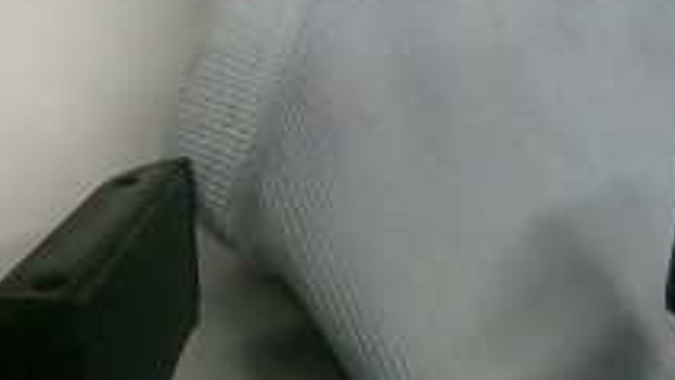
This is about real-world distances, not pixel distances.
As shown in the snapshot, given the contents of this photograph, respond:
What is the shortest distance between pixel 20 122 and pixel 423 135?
79 millimetres

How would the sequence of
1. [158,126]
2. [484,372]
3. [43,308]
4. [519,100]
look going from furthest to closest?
[519,100]
[158,126]
[484,372]
[43,308]

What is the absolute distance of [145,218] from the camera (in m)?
0.084

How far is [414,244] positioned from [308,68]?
1.55 inches

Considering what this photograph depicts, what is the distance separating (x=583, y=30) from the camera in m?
0.177

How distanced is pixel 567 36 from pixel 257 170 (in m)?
0.100

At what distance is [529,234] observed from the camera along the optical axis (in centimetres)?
13.8

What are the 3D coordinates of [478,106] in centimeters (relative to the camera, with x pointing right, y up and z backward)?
(3.2, 1.9, -15.7)

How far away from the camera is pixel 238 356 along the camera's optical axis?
126 mm

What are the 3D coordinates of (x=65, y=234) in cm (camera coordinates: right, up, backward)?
(-3.0, -0.5, -7.9)

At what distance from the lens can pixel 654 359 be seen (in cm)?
12.2

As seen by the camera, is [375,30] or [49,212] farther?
[375,30]

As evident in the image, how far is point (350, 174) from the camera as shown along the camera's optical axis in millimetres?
124

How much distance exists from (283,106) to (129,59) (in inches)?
1.75

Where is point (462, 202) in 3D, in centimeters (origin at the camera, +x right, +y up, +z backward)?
(2.5, -0.3, -13.7)

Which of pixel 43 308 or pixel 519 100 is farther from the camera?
pixel 519 100

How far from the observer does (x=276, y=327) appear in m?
0.124

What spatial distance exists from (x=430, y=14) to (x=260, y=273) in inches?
3.13

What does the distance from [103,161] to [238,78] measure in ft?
0.119

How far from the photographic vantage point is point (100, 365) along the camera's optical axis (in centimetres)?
7.0

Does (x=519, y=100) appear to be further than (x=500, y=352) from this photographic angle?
Yes

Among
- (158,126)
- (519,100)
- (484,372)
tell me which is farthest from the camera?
(519,100)

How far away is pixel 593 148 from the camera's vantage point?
0.527ft
